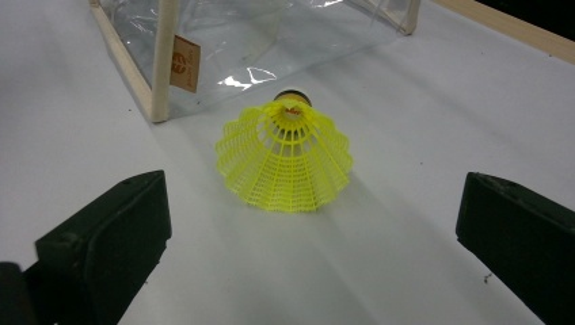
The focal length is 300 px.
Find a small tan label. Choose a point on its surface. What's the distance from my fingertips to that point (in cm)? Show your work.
Where the fingertips would meet: at (310, 179), depth ≈ 11.2 cm
Small tan label: at (185, 64), depth ≈ 18.0 cm
Forward = object depth - fingertip depth = 18.0 - 11.2 = 6.8 cm
Right of the fingertips ≈ -7.1 cm
Down from the fingertips ≈ -6.7 cm
Total distance = √(forward² + right² + down²) = √(6.8² + (-7.1)² + (-6.7)²) = 11.9 cm
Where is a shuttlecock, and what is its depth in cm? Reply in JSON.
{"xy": [285, 156], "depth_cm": 17.7}
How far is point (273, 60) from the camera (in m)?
0.249
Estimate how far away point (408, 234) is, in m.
0.151
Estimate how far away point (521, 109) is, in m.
0.214
